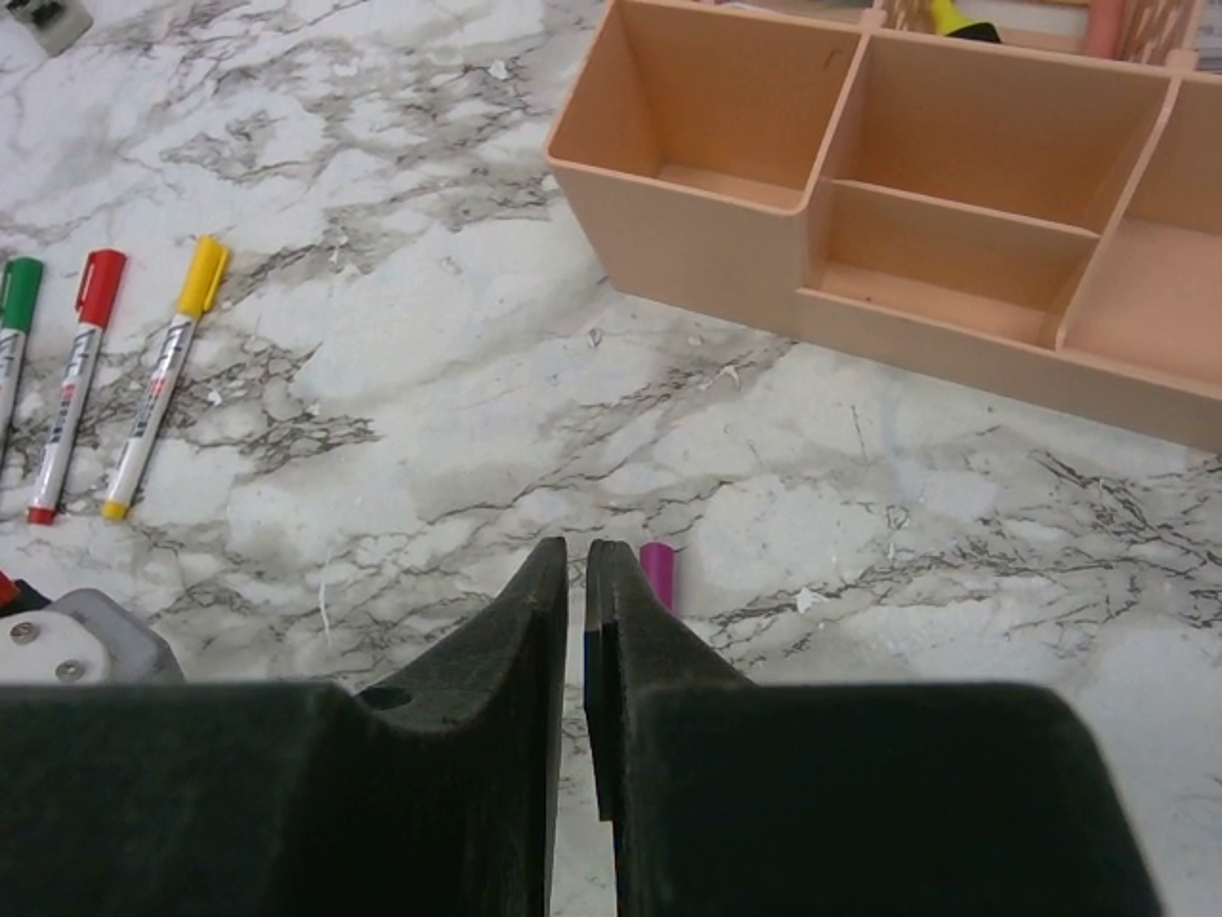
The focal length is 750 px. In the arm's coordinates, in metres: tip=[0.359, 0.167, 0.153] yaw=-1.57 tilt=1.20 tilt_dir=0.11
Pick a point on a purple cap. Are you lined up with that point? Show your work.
Purple cap: pixel (655, 554)
Where the gripper would land if lowered vertically: (689, 619)
Gap right in the image ~ -0.009 m
Gap up in the image ~ 0.022 m
Image right, in the arm's axes = (cos(yaw), sin(yaw)) = (cos(-1.57), sin(-1.57)) = (0.001, -1.000)
Image up, in the arm's axes = (-sin(yaw), cos(yaw)) = (1.000, 0.001)
Move = gap right * image right + gap up * image up = -0.009 * (0.001, -1.000) + 0.022 * (1.000, 0.001) = (0.022, 0.009) m
Goal = tip + move = (0.359, 0.167) + (0.022, 0.009) = (0.381, 0.176) m
Distance to move = sqrt(0.022**2 + 0.009**2) = 0.024 m
Lined up (within 0.02 m)? 0.024 >= 0.02, so no
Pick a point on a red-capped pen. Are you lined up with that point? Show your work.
Red-capped pen: pixel (104, 268)
Where the gripper would land if lowered vertically: (689, 619)
Gap right in the image ~ -0.285 m
Gap up in the image ~ 0.182 m
Image right, in the arm's axes = (cos(yaw), sin(yaw)) = (cos(-1.57), sin(-1.57)) = (0.001, -1.000)
Image up, in the arm's axes = (-sin(yaw), cos(yaw)) = (1.000, 0.001)
Move = gap right * image right + gap up * image up = -0.285 * (0.001, -1.000) + 0.182 * (1.000, 0.001) = (0.182, 0.285) m
Goal = tip + move = (0.359, 0.167) + (0.182, 0.285) = (0.541, 0.452) m
Distance to move = sqrt(0.182**2 + 0.285**2) = 0.338 m
Lined up (within 0.02 m)? 0.338 >= 0.02, so no
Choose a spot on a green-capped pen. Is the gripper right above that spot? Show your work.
Green-capped pen: pixel (23, 272)
Where the gripper would land if lowered vertically: (689, 619)
Gap right in the image ~ -0.338 m
Gap up in the image ~ 0.188 m
Image right, in the arm's axes = (cos(yaw), sin(yaw)) = (cos(-1.57), sin(-1.57)) = (0.001, -1.000)
Image up, in the arm's axes = (-sin(yaw), cos(yaw)) = (1.000, 0.001)
Move = gap right * image right + gap up * image up = -0.338 * (0.001, -1.000) + 0.188 * (1.000, 0.001) = (0.188, 0.338) m
Goal = tip + move = (0.359, 0.167) + (0.188, 0.338) = (0.547, 0.505) m
Distance to move = sqrt(0.188**2 + 0.338**2) = 0.387 m
Lined up (within 0.02 m)? 0.387 >= 0.02, so no
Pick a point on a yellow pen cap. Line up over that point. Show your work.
Yellow pen cap: pixel (210, 258)
Where the gripper would land if lowered vertically: (689, 619)
Gap right in the image ~ -0.222 m
Gap up in the image ~ 0.178 m
Image right, in the arm's axes = (cos(yaw), sin(yaw)) = (cos(-1.57), sin(-1.57)) = (0.001, -1.000)
Image up, in the arm's axes = (-sin(yaw), cos(yaw)) = (1.000, 0.001)
Move = gap right * image right + gap up * image up = -0.222 * (0.001, -1.000) + 0.178 * (1.000, 0.001) = (0.178, 0.222) m
Goal = tip + move = (0.359, 0.167) + (0.178, 0.222) = (0.537, 0.389) m
Distance to move = sqrt(0.178**2 + 0.222**2) = 0.285 m
Already lined up (within 0.02 m)? 0.285 >= 0.02, so no
